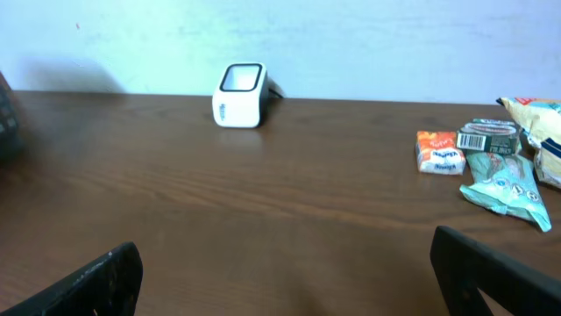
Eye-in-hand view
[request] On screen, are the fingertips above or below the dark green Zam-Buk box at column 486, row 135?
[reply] Below
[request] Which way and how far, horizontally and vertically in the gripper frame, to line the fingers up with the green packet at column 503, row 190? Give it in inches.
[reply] Right 9.5 inches, then down 3.4 inches
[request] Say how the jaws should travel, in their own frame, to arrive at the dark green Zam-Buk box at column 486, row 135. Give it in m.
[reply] Right 0.257 meters, then down 0.051 meters, then forward 0.260 meters
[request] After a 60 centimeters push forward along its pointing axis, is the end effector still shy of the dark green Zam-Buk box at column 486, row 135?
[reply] No
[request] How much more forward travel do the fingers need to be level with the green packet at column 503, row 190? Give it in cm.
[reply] Approximately 19.0 centimeters
